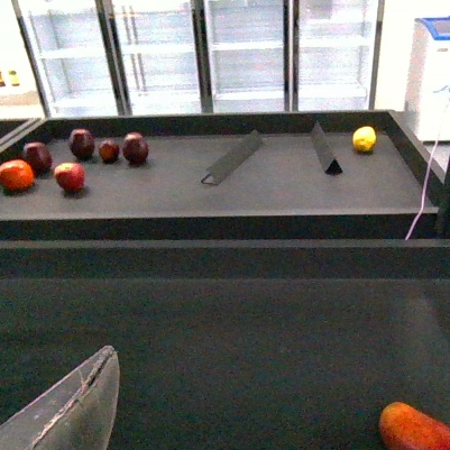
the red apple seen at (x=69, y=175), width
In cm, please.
It measures about 7.2 centimetres.
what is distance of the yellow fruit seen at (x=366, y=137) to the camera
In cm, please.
Approximately 133.5 centimetres.
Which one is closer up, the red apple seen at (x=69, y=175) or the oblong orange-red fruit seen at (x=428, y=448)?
The oblong orange-red fruit, I think.
